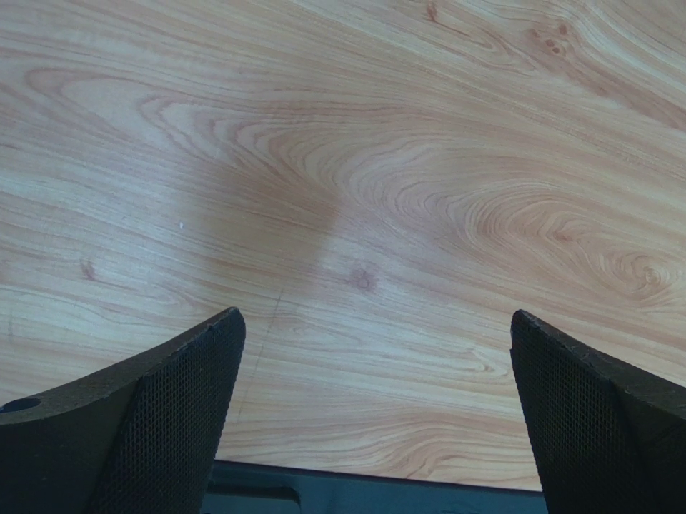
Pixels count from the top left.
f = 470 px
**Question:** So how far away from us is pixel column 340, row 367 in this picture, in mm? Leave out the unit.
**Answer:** 260

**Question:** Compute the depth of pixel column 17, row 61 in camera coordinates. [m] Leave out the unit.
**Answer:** 0.201

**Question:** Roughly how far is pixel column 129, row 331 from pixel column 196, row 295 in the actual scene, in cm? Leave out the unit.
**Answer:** 3.6

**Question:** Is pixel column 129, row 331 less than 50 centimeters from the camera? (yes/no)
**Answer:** yes

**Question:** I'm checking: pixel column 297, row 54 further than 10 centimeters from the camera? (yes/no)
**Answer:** yes

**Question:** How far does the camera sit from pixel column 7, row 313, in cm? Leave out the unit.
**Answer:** 22.0

